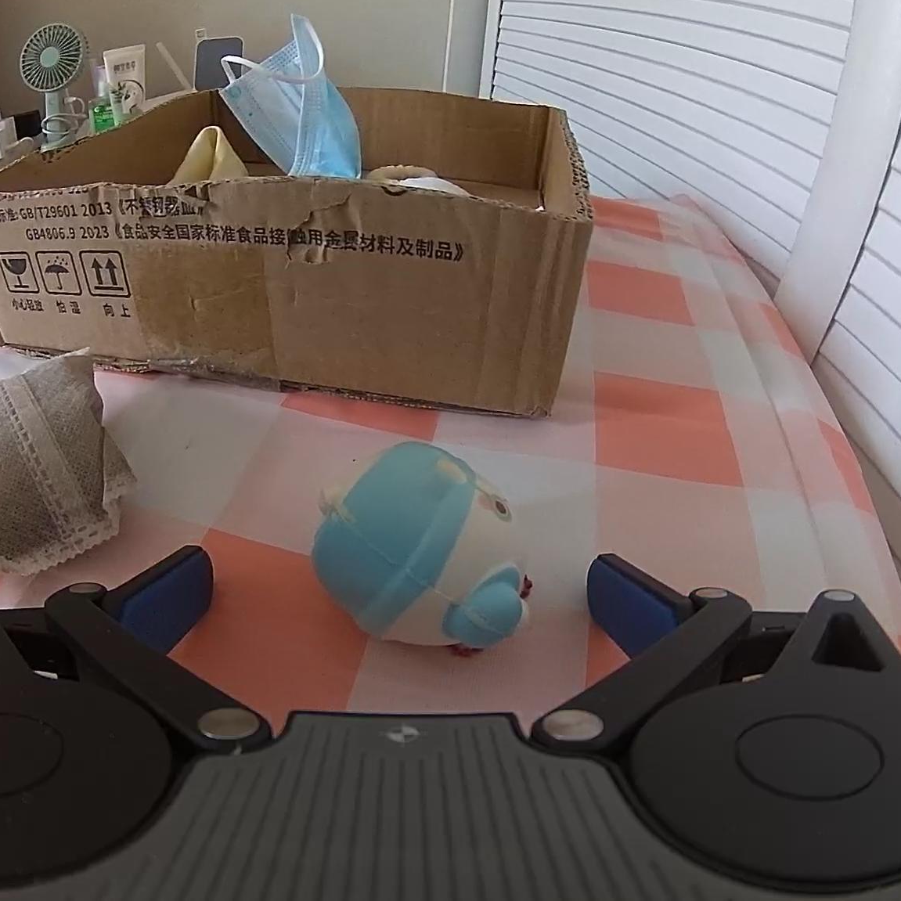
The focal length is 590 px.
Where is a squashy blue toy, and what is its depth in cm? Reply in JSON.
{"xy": [422, 557], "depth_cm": 11.5}
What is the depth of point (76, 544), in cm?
14.4
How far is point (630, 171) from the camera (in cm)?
52.9
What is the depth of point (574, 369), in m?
0.228
